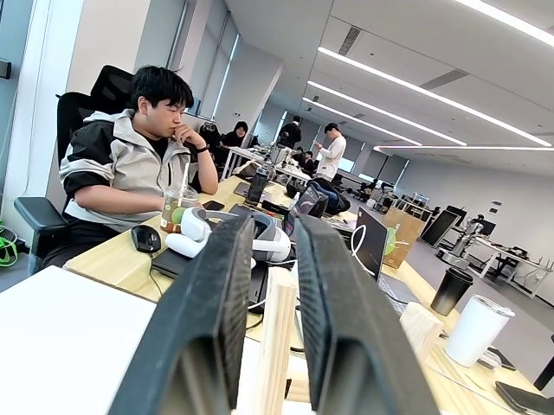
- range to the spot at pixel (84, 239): 87.2 cm
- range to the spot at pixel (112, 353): 35.2 cm
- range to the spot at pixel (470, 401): 55.0 cm
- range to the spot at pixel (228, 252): 6.9 cm
